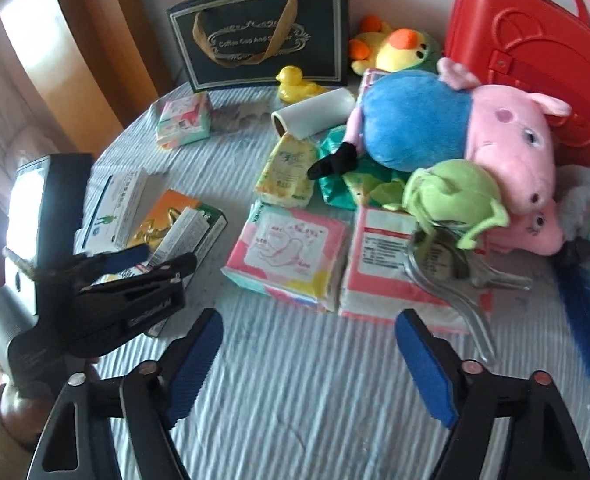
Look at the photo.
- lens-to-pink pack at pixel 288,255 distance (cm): 20.7
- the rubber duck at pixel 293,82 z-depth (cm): 33.1
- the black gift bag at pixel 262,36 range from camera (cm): 28.8
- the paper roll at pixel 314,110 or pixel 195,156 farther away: pixel 195,156
